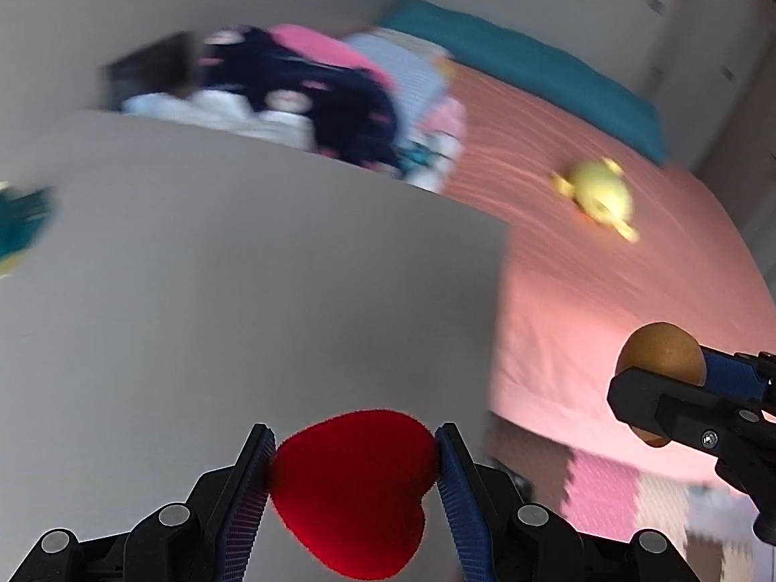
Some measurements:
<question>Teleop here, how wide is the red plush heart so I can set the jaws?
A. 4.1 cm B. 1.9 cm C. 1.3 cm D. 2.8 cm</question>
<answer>A. 4.1 cm</answer>
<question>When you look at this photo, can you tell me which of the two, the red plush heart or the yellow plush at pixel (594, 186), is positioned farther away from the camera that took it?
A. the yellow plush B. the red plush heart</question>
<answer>A. the yellow plush</answer>
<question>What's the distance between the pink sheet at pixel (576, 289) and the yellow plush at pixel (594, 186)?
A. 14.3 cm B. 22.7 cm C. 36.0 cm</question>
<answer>C. 36.0 cm</answer>
